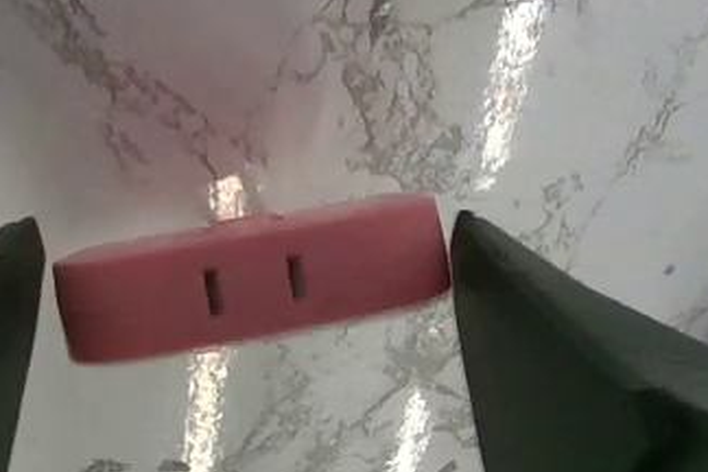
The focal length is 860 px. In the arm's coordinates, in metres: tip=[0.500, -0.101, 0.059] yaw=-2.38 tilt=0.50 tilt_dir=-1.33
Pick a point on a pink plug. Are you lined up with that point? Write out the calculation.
Pink plug: at (252, 278)
Spot straight below the gripper: (245, 232)
Error right in the image ≈ -0.003 m
Error up in the image ≈ 0.003 m
Image right, in the arm's axes = (cos(yaw), sin(yaw)) = (cos(-2.38), sin(-2.38)) = (-0.724, -0.690)
Image up, in the arm's axes = (-sin(yaw), cos(yaw)) = (0.690, -0.724)
Move = error right * image right + error up * image up = -0.003 * (-0.724, -0.690) + 0.003 * (0.690, -0.724) = (0.004, 0.000) m
New position = tip + move = (0.500, -0.101) + (0.004, 0.000) = (0.504, -0.101) m
Length of the move = sqrt(0.004^2 + 0.000^2) = 0.004 m
Lined up (within 0.02 m)? 0.004 < 0.02, so yes
